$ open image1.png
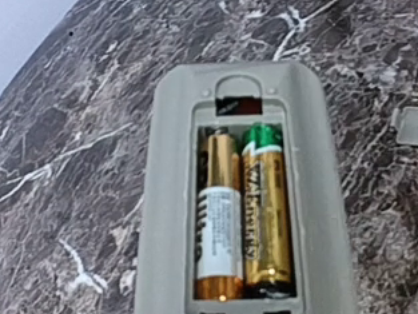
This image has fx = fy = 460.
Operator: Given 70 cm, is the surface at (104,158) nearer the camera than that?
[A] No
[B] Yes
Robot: B
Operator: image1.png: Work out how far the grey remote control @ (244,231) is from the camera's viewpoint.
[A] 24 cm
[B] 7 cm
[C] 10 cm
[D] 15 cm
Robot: C
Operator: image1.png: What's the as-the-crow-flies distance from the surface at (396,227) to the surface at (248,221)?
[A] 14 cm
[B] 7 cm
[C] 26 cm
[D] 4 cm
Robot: A
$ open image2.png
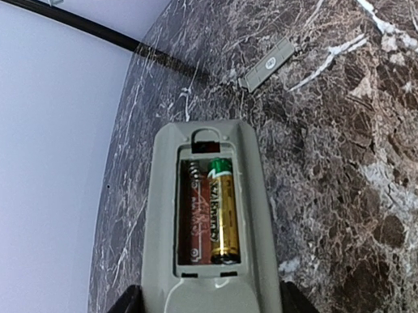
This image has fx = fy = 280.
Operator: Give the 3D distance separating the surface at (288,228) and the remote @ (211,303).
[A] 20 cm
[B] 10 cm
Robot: B
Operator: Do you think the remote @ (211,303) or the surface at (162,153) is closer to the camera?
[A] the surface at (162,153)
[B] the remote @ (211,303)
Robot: B
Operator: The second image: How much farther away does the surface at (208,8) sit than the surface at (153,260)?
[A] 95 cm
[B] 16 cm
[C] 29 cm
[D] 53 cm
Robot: C
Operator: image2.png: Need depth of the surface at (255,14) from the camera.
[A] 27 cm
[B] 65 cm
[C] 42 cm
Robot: A
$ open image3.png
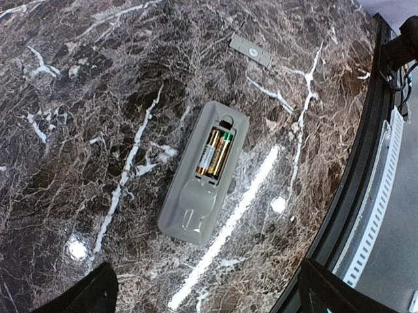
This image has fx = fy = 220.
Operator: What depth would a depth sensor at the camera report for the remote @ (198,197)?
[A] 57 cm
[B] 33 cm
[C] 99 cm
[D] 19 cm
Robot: D
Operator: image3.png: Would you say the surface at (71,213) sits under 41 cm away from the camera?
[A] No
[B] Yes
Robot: B
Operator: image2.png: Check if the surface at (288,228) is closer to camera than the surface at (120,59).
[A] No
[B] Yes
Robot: B
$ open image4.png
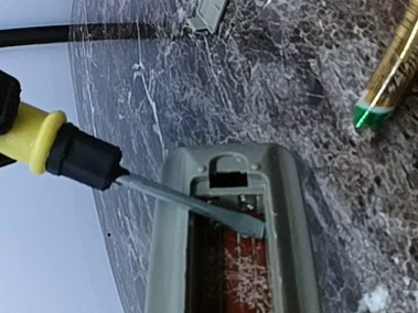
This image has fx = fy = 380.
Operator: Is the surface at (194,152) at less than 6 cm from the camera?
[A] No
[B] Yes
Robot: A
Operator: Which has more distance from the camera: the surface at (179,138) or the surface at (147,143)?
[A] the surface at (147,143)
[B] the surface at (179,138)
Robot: A
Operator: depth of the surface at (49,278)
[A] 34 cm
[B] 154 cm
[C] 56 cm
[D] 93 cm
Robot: C
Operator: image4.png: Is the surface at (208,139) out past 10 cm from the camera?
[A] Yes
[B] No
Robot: A
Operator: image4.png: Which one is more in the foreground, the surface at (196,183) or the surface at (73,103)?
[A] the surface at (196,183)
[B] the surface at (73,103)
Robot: A
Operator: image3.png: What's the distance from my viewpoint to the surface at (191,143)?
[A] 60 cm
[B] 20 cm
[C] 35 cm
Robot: B
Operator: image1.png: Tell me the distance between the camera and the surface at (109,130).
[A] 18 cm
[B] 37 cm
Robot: B
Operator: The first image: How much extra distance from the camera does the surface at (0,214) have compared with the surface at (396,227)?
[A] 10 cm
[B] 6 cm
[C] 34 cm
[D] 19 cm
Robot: D
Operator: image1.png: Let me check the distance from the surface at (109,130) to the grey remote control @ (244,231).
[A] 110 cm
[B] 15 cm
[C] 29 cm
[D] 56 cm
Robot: C
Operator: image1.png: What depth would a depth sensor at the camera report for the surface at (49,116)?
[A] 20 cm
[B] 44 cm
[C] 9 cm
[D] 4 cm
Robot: B
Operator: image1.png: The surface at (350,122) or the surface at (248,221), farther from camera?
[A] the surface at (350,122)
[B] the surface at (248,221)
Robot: A
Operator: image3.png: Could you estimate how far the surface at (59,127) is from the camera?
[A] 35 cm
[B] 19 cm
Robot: B
